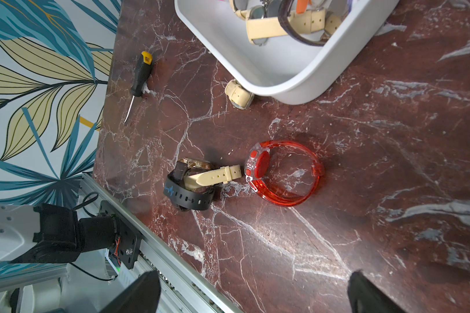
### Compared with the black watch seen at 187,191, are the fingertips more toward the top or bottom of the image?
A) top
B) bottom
B

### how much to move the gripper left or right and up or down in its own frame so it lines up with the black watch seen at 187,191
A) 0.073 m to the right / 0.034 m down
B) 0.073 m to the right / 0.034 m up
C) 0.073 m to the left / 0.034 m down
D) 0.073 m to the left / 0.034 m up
C

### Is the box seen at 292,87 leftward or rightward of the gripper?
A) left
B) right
B

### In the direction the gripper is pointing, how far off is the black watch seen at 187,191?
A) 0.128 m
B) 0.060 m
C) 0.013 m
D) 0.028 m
A

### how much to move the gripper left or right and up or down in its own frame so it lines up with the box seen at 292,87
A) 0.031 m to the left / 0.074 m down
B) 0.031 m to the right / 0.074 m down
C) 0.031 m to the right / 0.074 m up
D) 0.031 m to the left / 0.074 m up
C

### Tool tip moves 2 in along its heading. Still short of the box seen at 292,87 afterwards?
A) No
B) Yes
B

